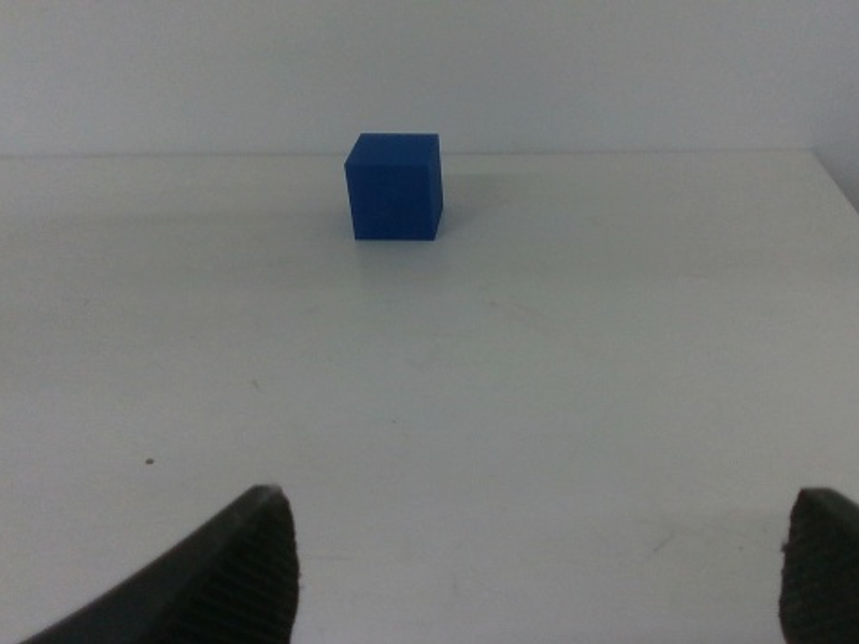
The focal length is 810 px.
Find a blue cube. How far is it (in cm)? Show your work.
Pixel: (395, 186)
Endpoints: (393, 134), (393, 240)
Size in the image = 240 - 134 = 106 px
Real size ~ 6.8 cm
Depth = focal length * real size / size in the image = 810 * 6.8 / 106 = 52.0 cm
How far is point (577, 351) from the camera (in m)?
0.415
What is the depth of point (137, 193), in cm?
58.1
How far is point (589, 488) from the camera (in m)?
0.335
